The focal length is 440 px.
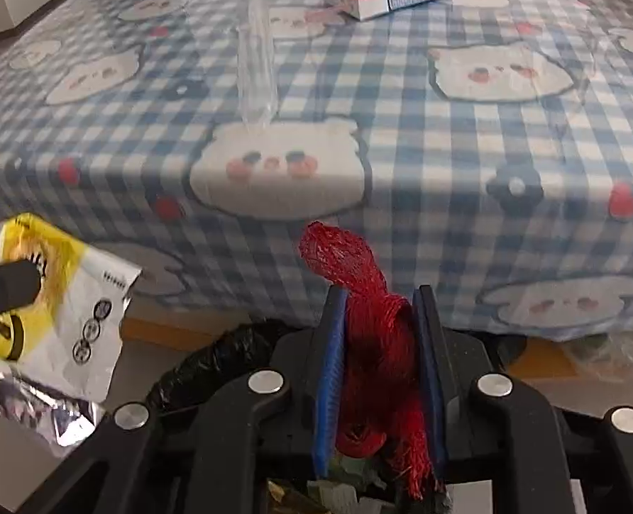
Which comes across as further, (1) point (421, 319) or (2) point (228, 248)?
(2) point (228, 248)

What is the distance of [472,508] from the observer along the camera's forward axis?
482 millimetres

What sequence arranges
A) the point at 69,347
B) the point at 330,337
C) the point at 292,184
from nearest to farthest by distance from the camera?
the point at 330,337 < the point at 69,347 < the point at 292,184

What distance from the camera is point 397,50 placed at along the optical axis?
288 millimetres

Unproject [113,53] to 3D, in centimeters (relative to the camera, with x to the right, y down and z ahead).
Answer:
(-20.4, -18.5, 35.9)

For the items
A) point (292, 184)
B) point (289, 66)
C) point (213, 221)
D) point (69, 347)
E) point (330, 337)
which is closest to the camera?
point (330, 337)

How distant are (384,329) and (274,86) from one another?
21.6cm

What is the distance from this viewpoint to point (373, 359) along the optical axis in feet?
0.362

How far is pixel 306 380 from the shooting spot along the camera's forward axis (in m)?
0.083

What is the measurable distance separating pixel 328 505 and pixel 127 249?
1.283 feet

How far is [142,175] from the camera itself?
0.809 ft

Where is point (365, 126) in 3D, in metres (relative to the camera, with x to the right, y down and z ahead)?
(0.027, -0.074, 0.239)

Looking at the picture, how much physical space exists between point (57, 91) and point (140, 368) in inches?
19.12

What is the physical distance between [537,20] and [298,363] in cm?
36.5

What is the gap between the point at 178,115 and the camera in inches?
10.73

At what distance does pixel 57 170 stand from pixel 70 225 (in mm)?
57

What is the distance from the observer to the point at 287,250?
0.886 feet

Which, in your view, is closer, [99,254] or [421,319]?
[421,319]

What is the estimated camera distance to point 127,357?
27.43 inches

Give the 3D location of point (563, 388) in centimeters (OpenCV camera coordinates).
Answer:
(35.4, 21.0, 55.5)

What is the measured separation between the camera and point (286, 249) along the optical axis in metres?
0.269

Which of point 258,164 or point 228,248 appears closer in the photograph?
point 258,164

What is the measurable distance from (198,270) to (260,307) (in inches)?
2.32
